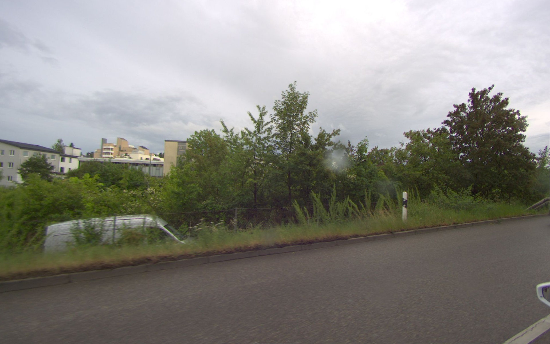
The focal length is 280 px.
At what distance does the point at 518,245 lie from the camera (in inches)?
253

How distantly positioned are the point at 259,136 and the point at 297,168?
2969 millimetres

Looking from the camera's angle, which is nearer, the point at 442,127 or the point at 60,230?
the point at 60,230

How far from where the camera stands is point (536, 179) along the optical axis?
17.5 metres

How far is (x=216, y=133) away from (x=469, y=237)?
54.6m

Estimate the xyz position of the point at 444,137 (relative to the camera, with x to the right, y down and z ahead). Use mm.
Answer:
(8895, -1878, 15018)

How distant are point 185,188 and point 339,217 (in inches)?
376

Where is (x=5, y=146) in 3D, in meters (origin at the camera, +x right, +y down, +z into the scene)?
(-67.59, -6.56, 70.17)

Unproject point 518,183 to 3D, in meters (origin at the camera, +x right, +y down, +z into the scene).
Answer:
(12.34, 0.43, 14.39)

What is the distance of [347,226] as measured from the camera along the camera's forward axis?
23.8 ft

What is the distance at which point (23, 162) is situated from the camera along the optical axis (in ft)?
191

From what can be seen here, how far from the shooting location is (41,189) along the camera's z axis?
1493cm

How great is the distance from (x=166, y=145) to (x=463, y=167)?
59.0 meters

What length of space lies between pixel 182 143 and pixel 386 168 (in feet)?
179

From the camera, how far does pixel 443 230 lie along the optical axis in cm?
826

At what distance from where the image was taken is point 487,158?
15218 mm

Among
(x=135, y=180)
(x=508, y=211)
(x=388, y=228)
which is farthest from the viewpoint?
(x=135, y=180)

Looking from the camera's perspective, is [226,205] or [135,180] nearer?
[226,205]

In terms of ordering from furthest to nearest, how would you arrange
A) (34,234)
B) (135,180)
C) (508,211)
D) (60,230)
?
(135,180) → (34,234) → (508,211) → (60,230)

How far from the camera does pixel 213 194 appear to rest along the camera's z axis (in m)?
18.0

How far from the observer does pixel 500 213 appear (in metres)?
11.1

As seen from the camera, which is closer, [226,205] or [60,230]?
[60,230]

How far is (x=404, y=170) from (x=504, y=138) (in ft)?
17.3
